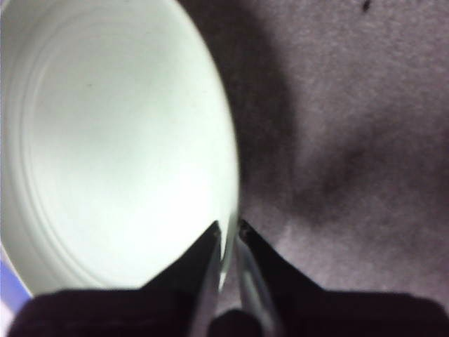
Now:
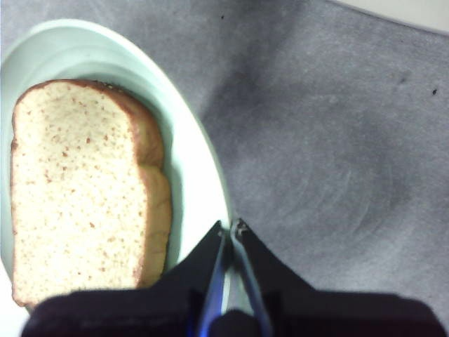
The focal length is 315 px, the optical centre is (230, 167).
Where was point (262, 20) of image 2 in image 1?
out of view
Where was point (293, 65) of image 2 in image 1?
out of view
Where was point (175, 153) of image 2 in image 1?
out of view
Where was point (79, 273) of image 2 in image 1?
out of view
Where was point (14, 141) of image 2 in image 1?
out of view
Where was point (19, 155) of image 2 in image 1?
out of view
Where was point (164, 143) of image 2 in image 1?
out of view
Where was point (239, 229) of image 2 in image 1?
on the gripper
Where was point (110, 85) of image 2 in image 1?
out of view
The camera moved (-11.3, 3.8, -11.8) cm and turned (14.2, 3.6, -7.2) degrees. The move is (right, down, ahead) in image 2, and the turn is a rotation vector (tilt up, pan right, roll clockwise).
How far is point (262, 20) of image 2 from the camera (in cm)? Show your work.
In image 1: out of view, so can't triangulate
Depth by eye: about 31.6 cm
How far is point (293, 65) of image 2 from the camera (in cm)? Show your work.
In image 1: out of view, so can't triangulate
Depth by eye: about 29.3 cm
